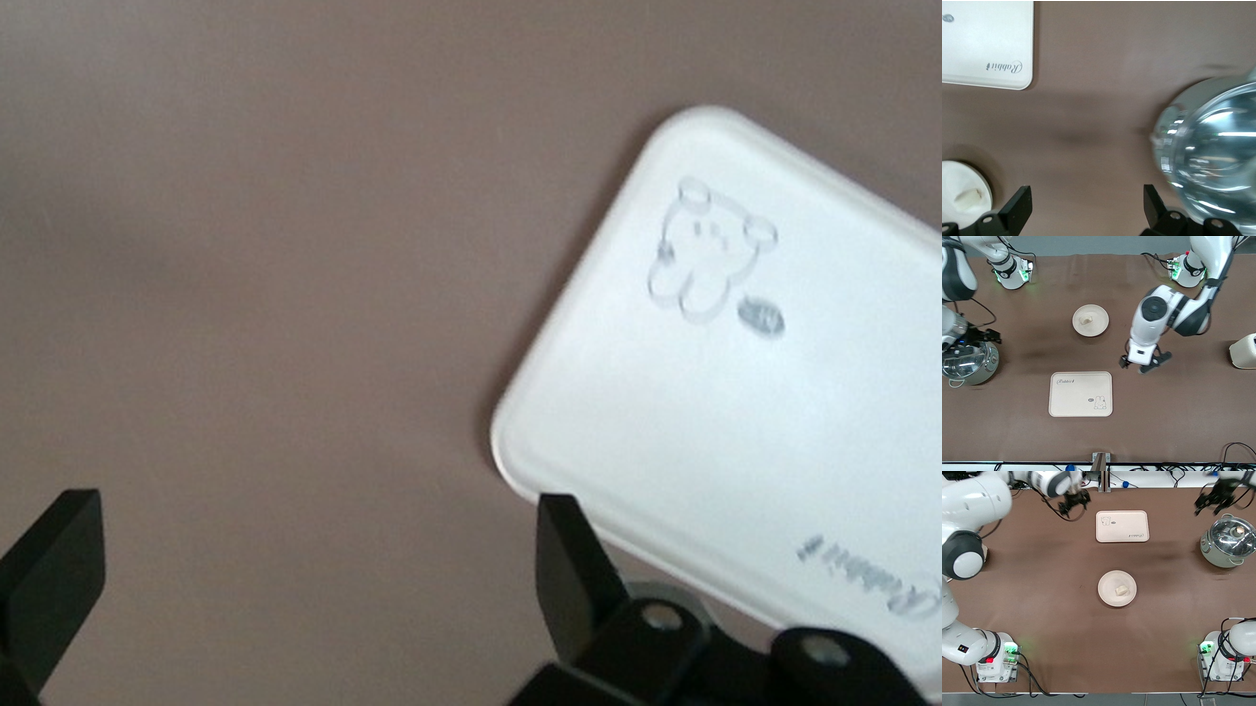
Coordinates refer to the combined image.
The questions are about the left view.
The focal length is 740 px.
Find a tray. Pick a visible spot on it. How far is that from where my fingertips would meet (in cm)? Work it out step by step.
Where the fingertips would meet: pixel (319, 535), depth ≈ 16.4 cm
Tray: pixel (759, 402), depth ≈ 37.3 cm
Ahead = object depth − fingertip depth = 37.3 − 16.4 = 20.9 cm
Right of the fingertips ≈ 21.1 cm
Down from the fingertips ≈ 1.2 cm
Total distance = √(ahead² + right² + down²) = √(20.9² + 21.1² + 1.2²) = 29.7 cm
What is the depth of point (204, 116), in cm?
36.5
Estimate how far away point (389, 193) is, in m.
0.37
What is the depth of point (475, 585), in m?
0.39
